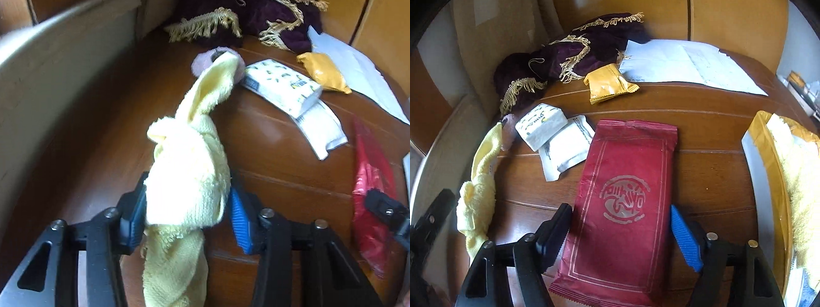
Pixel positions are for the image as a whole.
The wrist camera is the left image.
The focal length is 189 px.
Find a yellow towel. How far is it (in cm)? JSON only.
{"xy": [189, 172], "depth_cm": 9.0}
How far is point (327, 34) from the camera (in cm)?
38.2
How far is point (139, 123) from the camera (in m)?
0.162
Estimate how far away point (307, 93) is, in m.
0.147
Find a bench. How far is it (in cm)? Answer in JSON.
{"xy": [275, 148], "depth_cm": 15.2}
